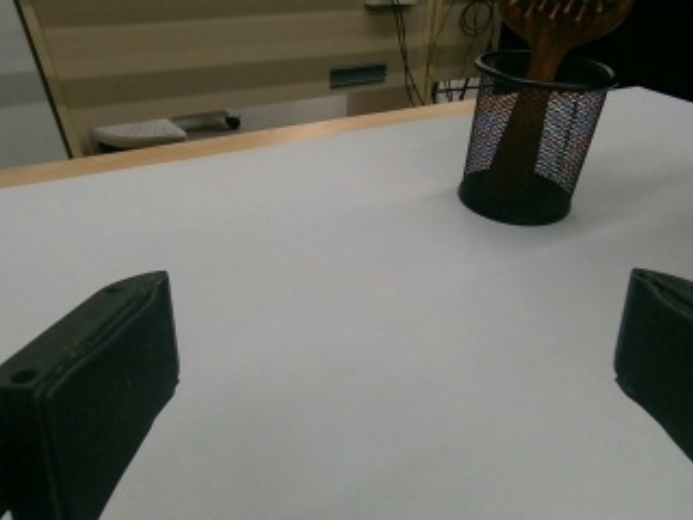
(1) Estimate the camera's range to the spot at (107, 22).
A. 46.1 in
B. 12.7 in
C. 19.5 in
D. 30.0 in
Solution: A.
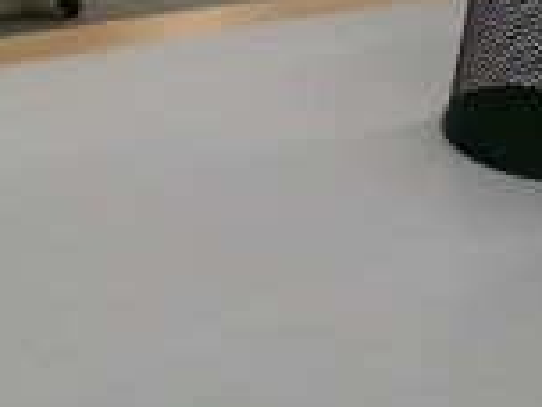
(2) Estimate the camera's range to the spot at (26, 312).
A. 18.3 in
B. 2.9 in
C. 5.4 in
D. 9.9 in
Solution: D.
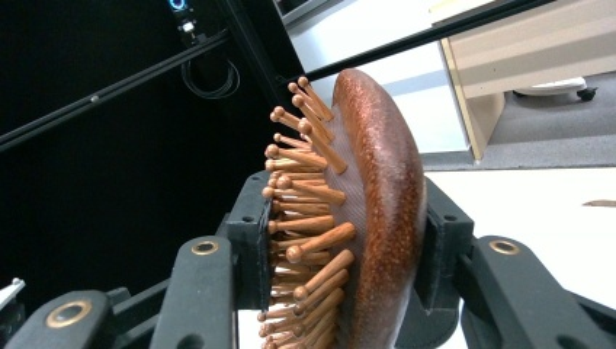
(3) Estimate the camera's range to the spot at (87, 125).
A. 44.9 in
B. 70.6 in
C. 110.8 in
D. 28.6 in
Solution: A.
